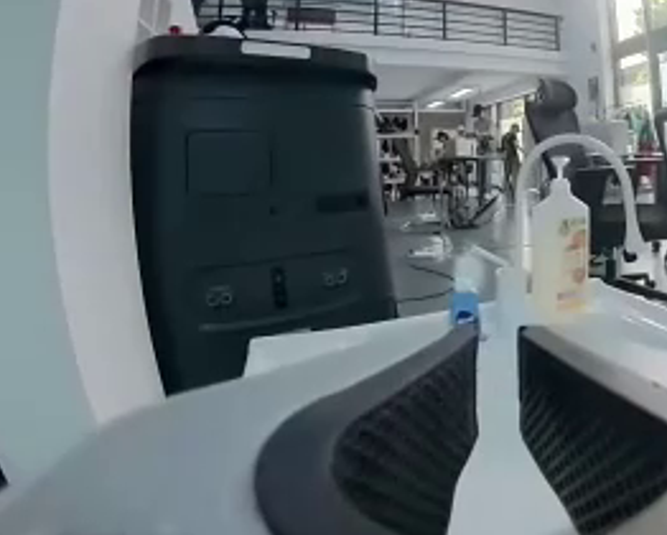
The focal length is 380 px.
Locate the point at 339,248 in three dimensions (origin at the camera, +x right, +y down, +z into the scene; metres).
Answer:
(0.013, -0.040, 0.867)

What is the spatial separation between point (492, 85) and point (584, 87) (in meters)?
1.62

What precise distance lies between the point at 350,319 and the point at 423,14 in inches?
246.88

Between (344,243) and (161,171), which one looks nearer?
(161,171)

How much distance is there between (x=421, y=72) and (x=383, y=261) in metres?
5.86

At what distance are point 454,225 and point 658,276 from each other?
94.57 inches

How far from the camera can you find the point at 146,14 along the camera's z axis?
6.566ft

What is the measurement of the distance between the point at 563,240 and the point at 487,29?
6429mm

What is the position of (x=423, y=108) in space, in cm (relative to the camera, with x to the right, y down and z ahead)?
(139.3, -261.1, 592.0)

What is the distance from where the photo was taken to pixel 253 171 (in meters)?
0.77

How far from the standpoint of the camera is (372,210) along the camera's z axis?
2.922 feet

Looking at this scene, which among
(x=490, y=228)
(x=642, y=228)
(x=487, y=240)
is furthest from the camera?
(x=490, y=228)

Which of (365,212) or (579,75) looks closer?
(365,212)

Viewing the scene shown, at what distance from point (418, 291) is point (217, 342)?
1.74 m

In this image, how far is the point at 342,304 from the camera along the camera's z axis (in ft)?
2.94

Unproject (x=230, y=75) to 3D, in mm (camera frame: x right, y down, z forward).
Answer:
(-218, -349, 711)

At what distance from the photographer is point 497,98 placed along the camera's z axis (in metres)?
5.58

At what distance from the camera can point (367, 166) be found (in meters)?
0.86

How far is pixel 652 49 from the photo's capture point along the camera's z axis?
11.695ft

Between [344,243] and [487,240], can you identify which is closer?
[344,243]

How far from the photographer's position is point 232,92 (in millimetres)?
722

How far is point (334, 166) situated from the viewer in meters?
0.83

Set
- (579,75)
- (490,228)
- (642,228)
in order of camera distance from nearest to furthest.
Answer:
(642,228), (490,228), (579,75)
